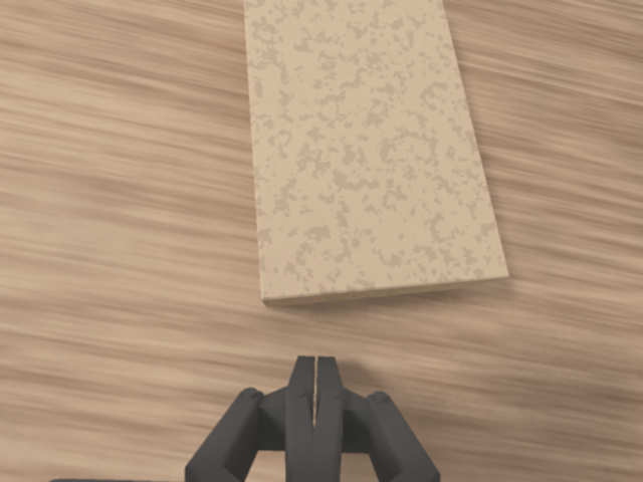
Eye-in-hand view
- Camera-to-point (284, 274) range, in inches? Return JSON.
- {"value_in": 5.1}
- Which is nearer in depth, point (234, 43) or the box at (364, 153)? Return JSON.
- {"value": "box at (364, 153)"}
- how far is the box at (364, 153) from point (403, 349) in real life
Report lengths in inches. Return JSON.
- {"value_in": 3.8}
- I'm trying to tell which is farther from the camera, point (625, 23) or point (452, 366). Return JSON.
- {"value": "point (625, 23)"}
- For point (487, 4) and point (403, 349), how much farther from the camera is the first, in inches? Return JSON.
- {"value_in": 2.6}
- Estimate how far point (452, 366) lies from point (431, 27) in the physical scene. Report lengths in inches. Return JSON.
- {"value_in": 6.6}
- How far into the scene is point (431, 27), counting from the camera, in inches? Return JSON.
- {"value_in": 6.6}
